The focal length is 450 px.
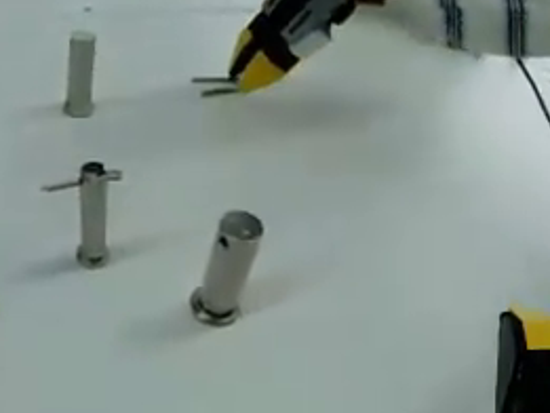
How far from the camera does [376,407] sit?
214mm

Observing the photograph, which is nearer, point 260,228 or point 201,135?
point 260,228

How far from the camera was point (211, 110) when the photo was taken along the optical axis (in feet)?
1.228

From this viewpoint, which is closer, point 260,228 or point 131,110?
point 260,228

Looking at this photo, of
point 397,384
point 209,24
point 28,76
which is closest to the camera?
point 397,384

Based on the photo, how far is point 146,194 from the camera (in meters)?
0.280

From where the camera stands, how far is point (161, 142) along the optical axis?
1.057ft

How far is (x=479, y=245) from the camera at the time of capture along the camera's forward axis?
0.340m

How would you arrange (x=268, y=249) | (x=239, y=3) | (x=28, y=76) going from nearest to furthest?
(x=268, y=249) < (x=28, y=76) < (x=239, y=3)

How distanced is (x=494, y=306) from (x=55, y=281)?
283mm

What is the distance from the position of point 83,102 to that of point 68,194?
0.090m

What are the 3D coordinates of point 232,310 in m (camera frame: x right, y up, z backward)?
(-0.021, -0.055, -0.229)

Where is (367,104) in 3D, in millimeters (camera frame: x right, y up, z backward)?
(103, 109, -473)

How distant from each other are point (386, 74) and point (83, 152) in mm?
415

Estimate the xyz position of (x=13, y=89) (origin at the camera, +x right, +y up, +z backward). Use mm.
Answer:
(-215, 89, -313)

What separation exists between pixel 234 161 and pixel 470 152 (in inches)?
10.93

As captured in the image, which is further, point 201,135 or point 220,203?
point 201,135

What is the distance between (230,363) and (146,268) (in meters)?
0.070

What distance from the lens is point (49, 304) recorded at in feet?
0.661

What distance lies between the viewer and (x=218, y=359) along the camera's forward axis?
0.213 m

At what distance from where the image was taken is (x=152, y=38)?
1.475 ft

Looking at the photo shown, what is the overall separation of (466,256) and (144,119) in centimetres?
27.6

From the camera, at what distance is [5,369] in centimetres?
16.8
